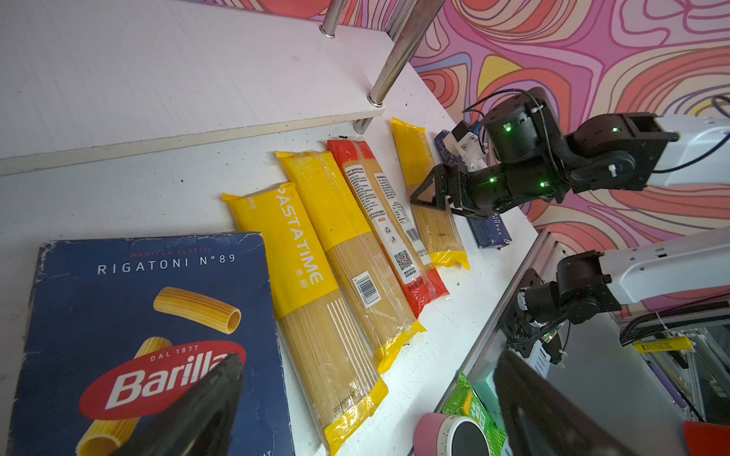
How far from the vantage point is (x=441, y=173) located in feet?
1.28

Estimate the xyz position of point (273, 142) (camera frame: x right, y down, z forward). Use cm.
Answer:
(-14.3, -11.6, 38.8)

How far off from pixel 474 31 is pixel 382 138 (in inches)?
16.77

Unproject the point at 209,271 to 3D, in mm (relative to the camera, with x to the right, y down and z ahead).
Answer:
(-132, 37, 213)

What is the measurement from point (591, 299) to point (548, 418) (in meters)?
0.43

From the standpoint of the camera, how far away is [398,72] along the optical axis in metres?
0.40

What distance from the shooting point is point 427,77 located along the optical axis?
2.633ft

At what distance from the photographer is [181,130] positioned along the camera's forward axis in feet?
0.84

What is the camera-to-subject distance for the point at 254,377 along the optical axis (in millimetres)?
194

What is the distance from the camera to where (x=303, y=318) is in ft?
0.89

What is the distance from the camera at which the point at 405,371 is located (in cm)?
33.0

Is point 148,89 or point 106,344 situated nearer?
point 106,344

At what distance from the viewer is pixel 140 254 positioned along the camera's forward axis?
0.639 feet

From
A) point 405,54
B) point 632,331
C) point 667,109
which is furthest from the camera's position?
point 632,331

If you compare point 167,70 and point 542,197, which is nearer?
point 167,70

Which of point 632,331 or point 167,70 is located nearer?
point 167,70

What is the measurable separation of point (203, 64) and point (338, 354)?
0.35 m

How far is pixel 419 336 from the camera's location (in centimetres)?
36.3

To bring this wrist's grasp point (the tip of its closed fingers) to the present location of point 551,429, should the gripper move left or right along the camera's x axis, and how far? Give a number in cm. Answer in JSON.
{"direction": "right", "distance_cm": 4.9}

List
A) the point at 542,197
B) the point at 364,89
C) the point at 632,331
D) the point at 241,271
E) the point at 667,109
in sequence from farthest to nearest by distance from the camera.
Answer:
the point at 632,331 > the point at 667,109 > the point at 364,89 > the point at 542,197 > the point at 241,271

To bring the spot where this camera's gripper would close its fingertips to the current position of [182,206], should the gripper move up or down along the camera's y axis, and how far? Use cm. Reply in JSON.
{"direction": "up", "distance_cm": 6.9}

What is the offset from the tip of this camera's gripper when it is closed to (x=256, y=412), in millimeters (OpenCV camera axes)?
(-80, 77, 91)

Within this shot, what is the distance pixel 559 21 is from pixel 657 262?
0.51 m

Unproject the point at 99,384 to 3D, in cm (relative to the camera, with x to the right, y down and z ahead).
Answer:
(-16.3, 9.1, 15.6)

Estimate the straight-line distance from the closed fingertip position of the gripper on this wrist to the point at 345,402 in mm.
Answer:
200

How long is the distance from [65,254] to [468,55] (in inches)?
33.32

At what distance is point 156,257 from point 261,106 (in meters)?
0.21
